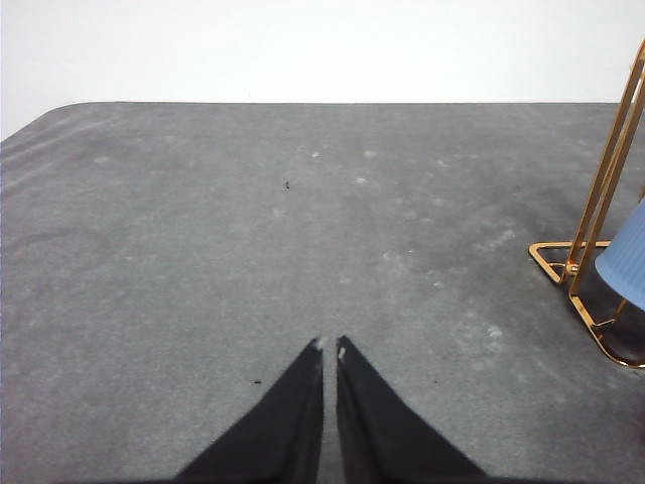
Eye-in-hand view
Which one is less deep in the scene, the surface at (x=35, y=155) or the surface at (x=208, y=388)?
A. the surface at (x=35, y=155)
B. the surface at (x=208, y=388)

B.

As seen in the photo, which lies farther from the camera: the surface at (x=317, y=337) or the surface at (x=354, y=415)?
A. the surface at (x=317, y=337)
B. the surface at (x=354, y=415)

A.

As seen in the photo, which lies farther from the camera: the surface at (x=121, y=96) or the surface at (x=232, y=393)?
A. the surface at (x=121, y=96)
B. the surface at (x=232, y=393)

A.

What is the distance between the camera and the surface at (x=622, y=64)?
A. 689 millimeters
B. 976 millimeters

A.

